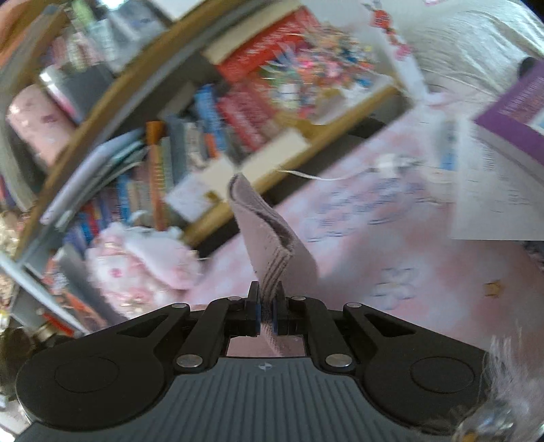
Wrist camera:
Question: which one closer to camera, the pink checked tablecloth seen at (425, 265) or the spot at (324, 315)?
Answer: The spot at (324, 315).

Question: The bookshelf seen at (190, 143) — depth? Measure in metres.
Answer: 0.428 m.

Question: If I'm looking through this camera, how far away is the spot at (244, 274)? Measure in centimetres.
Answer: 33.6 cm.

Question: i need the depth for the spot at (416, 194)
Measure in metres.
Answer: 0.239 m.

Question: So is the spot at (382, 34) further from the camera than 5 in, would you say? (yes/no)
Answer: Yes.

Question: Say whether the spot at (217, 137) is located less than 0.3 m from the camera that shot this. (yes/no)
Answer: No.

